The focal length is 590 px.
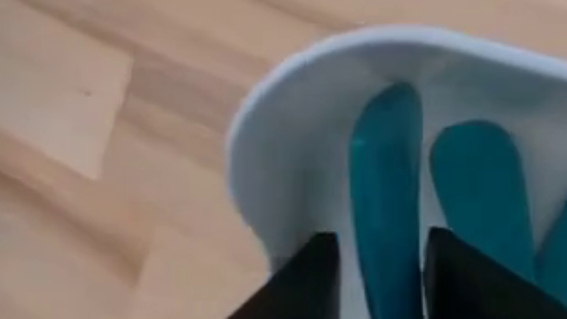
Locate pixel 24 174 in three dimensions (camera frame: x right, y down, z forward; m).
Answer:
(-0.085, 0.005, 0.203)

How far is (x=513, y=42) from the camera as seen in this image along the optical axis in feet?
0.439

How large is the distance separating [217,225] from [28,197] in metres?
0.074

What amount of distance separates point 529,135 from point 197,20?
9.7 cm

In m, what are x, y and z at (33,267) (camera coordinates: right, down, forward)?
(-0.082, 0.036, 0.203)

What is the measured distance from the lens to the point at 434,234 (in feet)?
0.335

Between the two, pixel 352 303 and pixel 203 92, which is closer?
pixel 352 303

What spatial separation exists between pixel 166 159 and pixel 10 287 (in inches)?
3.10

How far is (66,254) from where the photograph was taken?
0.644ft

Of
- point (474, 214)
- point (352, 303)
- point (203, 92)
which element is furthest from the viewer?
point (203, 92)

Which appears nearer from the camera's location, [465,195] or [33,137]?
[465,195]

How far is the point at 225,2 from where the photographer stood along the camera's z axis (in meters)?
0.167

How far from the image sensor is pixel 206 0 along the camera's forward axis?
0.170 metres

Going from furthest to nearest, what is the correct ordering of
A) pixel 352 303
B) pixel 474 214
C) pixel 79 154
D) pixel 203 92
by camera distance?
1. pixel 79 154
2. pixel 203 92
3. pixel 352 303
4. pixel 474 214

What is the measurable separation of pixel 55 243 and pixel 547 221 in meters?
0.151

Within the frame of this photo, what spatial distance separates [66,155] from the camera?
0.195 metres

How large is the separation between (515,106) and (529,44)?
16 millimetres

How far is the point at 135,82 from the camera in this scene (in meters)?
0.182

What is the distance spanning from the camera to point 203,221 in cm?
17.3

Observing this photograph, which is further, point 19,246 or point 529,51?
point 19,246

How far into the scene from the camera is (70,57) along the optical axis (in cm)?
19.3

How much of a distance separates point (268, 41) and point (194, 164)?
1.65 inches

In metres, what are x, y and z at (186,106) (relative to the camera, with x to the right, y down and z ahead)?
(-0.028, -0.015, 0.174)
